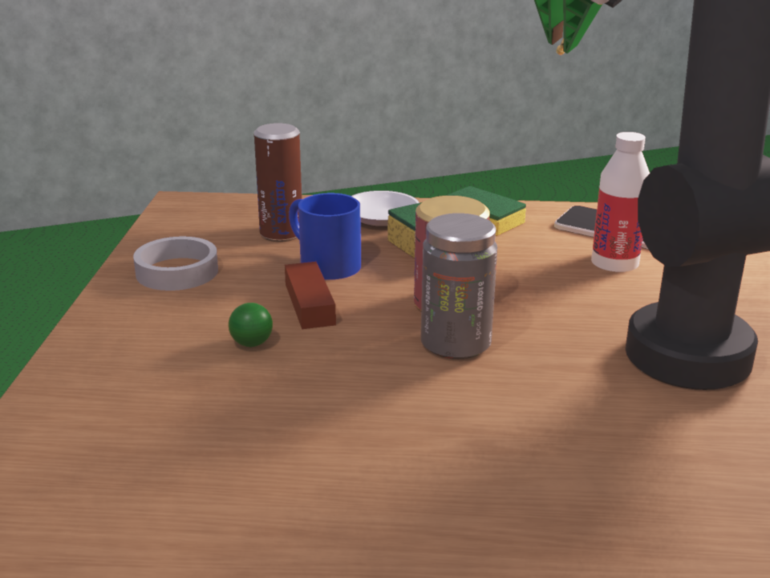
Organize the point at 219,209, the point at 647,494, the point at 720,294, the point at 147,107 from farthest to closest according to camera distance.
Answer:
the point at 147,107 → the point at 219,209 → the point at 720,294 → the point at 647,494

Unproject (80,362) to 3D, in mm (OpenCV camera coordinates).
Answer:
(-287, 69, 893)

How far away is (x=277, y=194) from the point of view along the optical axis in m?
1.112

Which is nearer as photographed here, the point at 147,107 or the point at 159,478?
the point at 159,478

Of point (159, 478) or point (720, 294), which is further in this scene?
point (720, 294)

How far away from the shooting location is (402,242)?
3.662 ft

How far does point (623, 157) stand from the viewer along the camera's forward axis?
3.376ft

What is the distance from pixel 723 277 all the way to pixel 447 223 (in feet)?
0.813

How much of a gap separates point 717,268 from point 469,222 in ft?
0.727

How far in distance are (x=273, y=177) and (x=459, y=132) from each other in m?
2.790

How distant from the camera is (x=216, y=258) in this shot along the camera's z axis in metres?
1.057

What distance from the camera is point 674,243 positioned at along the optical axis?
815 millimetres

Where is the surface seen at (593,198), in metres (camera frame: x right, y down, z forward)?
(0.807, -0.348, 3.654)

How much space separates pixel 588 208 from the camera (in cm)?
122.5

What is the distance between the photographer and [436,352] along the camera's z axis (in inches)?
35.37

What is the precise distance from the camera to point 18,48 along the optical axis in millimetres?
3104

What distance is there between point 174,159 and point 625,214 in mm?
2644
